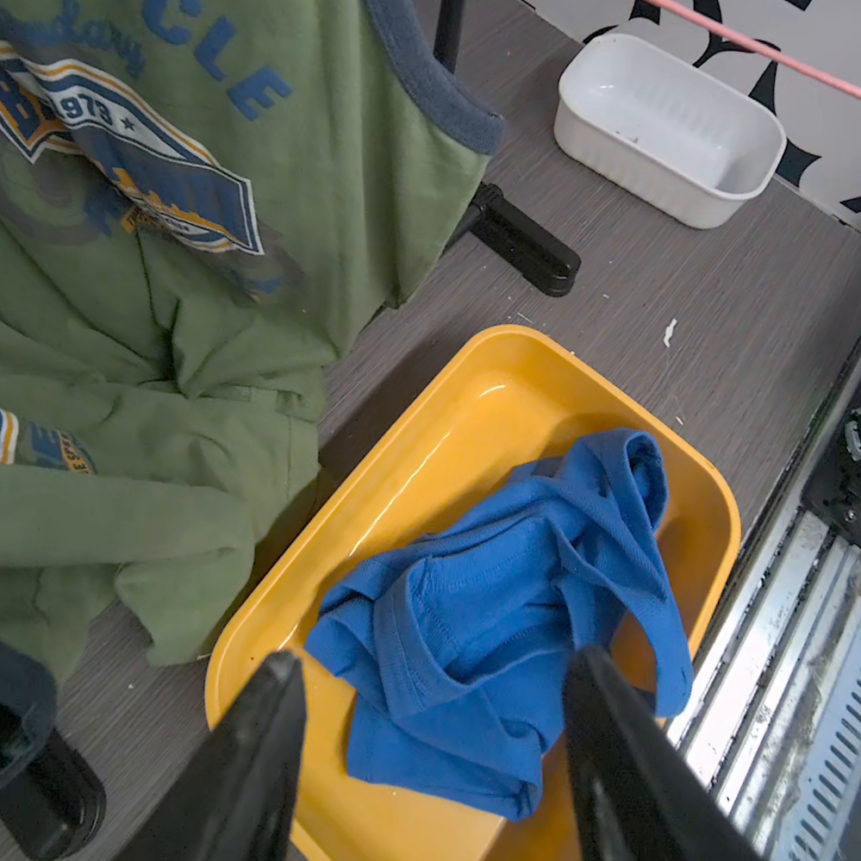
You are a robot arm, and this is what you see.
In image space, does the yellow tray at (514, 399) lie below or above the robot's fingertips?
above
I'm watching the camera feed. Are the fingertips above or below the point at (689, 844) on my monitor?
above
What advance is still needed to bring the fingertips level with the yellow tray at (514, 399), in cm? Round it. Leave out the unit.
39
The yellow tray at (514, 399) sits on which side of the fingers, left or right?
right
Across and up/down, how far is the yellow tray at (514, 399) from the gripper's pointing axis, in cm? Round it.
right 8; down 18
